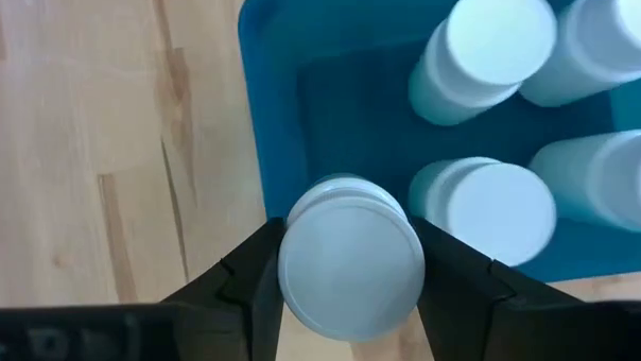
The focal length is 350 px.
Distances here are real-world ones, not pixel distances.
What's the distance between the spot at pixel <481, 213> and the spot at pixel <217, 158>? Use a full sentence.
Measured in 3D, the distance from the spot at pixel <481, 213> to the spot at pixel <217, 158> is 0.146 m.
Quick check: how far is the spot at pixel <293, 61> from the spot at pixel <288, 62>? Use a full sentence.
A string stretched from the spot at pixel <293, 61> to the spot at pixel <288, 62> would measure 0.004 m.
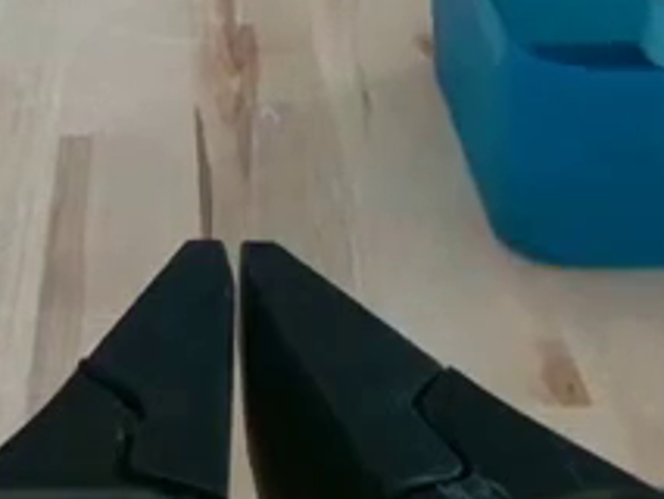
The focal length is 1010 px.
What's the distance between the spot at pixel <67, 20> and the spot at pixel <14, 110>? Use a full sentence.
Measured in 3D, the distance from the spot at pixel <67, 20> to the spot at pixel <14, 110> is 0.060 m.
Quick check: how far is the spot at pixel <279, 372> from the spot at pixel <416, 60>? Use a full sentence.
A string stretched from the spot at pixel <279, 372> to the spot at pixel <416, 60> would measure 0.291 m.
